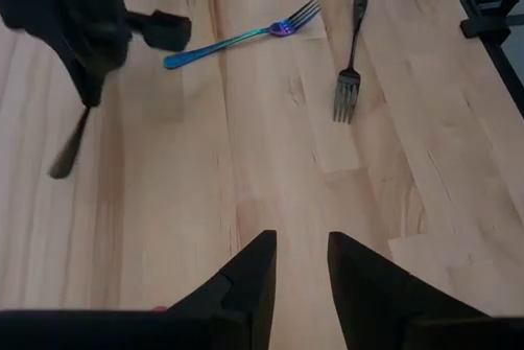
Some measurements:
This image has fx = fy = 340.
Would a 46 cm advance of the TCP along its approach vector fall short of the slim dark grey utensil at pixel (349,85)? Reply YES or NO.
NO

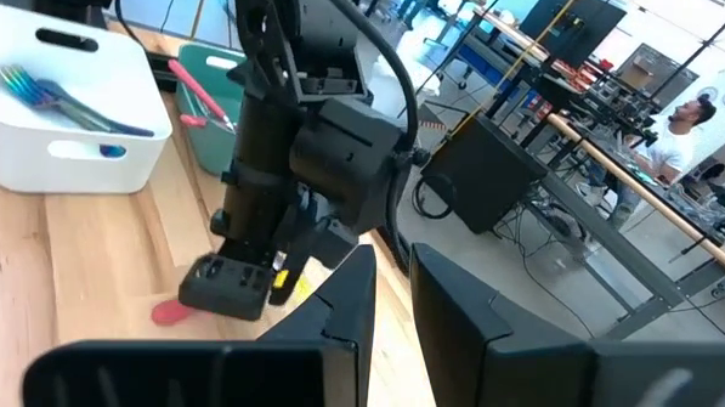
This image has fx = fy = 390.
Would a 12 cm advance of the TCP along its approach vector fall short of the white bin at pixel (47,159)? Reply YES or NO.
YES

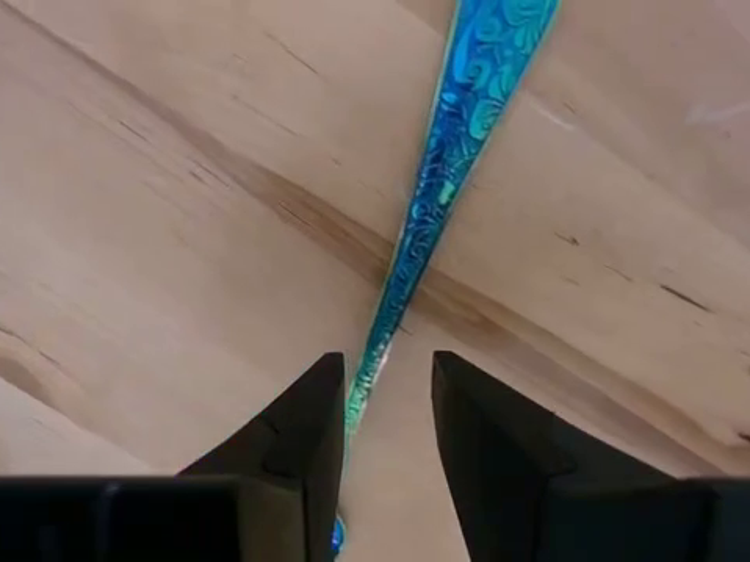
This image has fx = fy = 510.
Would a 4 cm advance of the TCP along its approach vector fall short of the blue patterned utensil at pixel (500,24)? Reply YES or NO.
NO

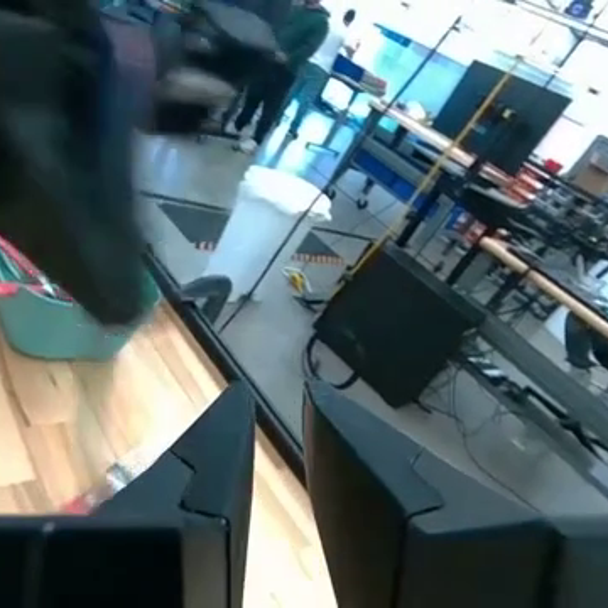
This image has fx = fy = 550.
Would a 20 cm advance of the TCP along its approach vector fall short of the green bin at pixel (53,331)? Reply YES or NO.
YES

